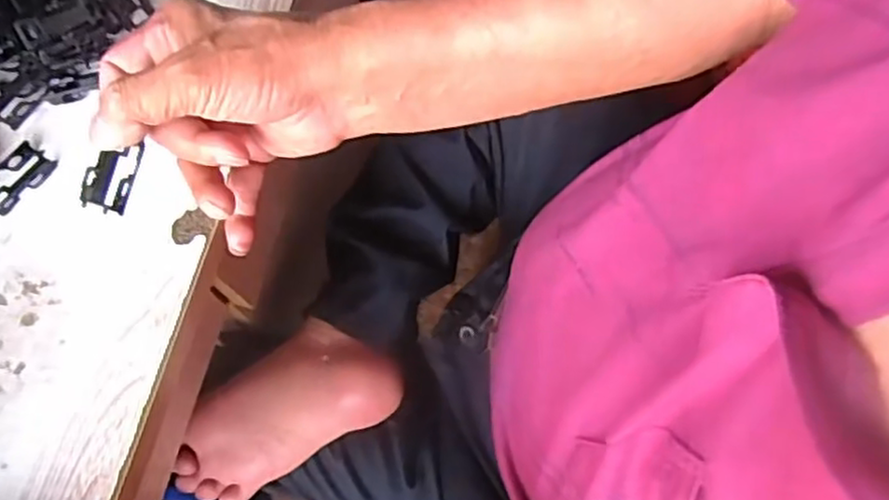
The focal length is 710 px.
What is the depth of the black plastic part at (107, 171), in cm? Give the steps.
Edges: (143, 142), (118, 215)
Physical size: about 3.6 cm
Size in the image = sqrt((143 - 118)^2 + (215 - 142)^2) = 77 px
Distance = focal length * physical size / size in the image = 710 * 3.6 / 77 = 33.2 cm
